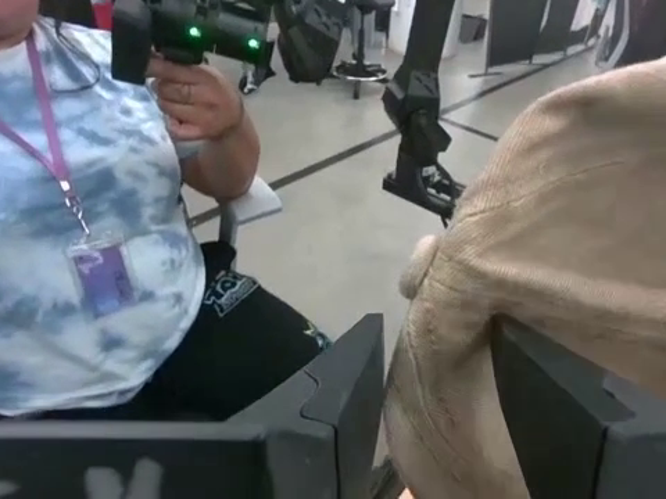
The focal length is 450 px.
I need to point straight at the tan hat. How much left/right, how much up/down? Right: 4.9 cm; up: 2.2 cm
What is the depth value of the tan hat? 10.9 cm
